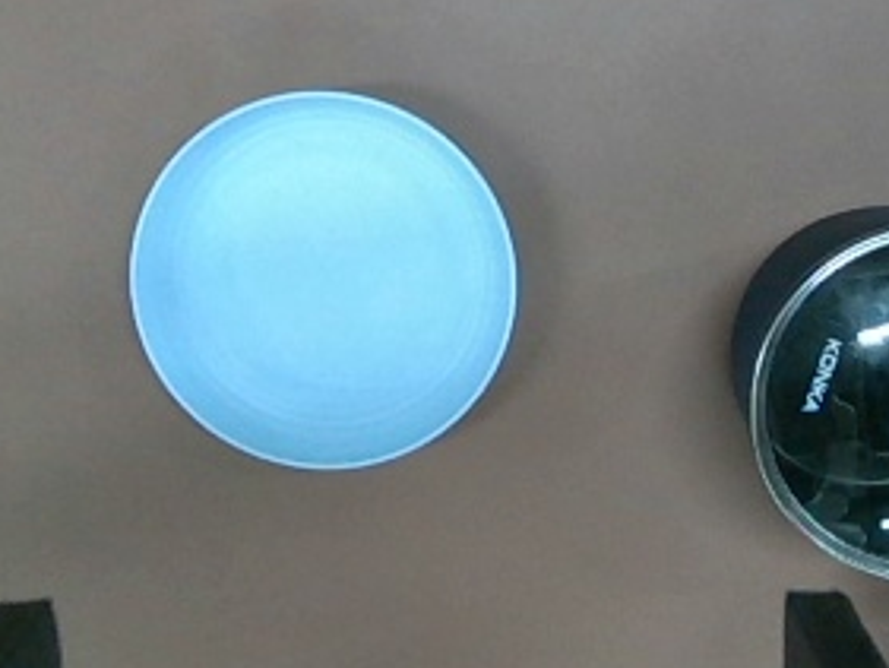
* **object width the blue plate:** 7.8 inches
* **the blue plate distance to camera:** 25.6 inches
